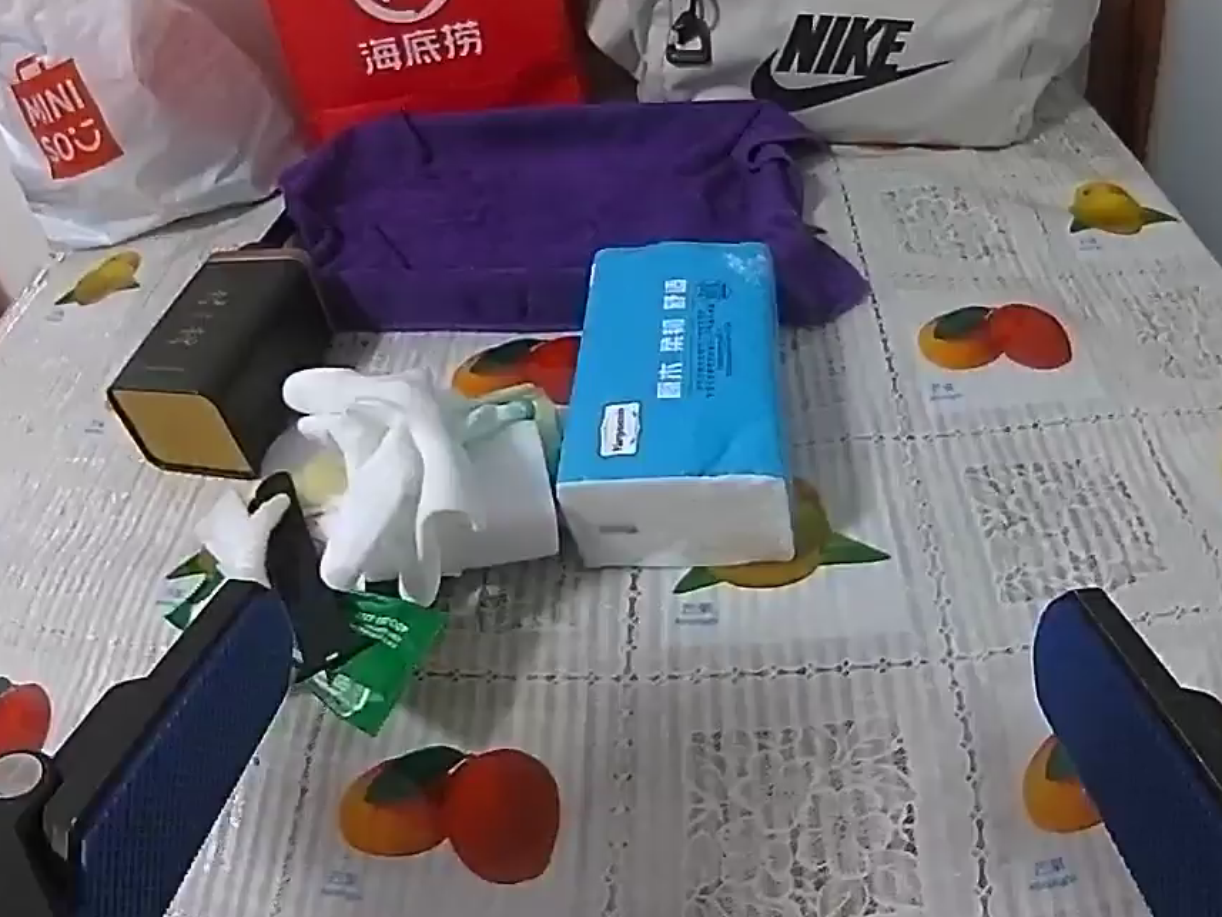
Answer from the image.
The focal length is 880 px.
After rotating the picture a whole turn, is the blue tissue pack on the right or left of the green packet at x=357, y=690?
right
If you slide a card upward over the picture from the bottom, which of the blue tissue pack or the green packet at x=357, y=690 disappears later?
the blue tissue pack
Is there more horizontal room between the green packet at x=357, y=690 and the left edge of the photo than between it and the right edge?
no
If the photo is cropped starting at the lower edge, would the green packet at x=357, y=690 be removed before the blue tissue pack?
yes
